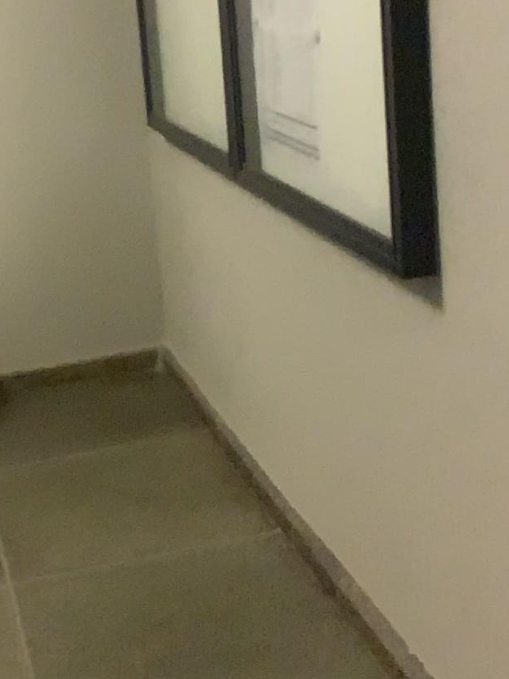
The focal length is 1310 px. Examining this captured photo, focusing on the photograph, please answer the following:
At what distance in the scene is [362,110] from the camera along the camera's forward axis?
93.9 inches

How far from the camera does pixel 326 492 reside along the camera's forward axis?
2994mm

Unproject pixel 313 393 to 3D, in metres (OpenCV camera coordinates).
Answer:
(0.13, 0.12, 2.96)

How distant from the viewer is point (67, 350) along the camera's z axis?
4419mm

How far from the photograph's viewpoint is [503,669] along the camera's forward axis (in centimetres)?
222

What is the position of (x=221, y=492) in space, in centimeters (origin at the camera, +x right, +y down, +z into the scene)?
(-9, 40, 356)

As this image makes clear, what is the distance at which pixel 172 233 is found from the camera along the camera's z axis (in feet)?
13.5

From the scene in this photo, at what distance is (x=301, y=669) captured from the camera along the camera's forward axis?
2724 mm

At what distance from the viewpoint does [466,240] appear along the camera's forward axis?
208 centimetres

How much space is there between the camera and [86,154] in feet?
13.8

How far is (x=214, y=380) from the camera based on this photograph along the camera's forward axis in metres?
3.80
